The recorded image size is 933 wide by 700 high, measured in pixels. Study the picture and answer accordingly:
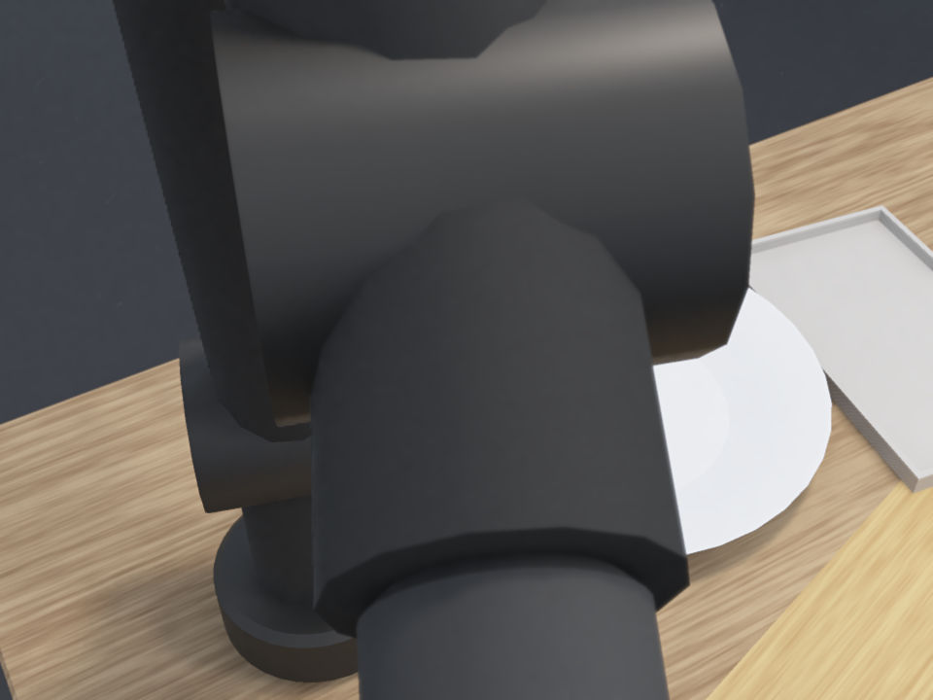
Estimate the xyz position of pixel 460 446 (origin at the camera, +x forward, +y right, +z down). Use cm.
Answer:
(14.8, -0.1, 1.2)

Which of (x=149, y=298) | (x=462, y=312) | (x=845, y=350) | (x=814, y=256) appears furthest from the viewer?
(x=149, y=298)

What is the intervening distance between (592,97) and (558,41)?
0.010 meters

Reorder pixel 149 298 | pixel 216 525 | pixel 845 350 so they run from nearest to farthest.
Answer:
pixel 216 525
pixel 845 350
pixel 149 298

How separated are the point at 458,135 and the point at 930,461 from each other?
50.8cm

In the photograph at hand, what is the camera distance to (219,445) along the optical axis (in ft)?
1.405

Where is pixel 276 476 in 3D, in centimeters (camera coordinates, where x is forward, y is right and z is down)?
(43.8, -7.0, 4.7)

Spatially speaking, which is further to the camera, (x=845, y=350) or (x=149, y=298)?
(x=149, y=298)

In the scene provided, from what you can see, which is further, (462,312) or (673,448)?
(673,448)

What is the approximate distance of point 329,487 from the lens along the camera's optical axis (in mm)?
159

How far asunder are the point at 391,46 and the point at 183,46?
4.88 inches

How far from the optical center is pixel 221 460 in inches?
16.91

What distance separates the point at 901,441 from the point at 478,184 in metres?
0.507

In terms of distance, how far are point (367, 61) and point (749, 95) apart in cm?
196.8

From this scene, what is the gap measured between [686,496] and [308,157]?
0.455 m

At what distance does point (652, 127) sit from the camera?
0.556 feet

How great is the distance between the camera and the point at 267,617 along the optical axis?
1.656 feet

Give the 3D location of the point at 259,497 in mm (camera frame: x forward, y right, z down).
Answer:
(446, -77, 55)

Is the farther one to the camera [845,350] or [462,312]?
[845,350]

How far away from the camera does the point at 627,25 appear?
0.174 metres

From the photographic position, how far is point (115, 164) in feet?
6.238

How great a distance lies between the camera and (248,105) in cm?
16.4

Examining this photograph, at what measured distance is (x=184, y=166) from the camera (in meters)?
0.313
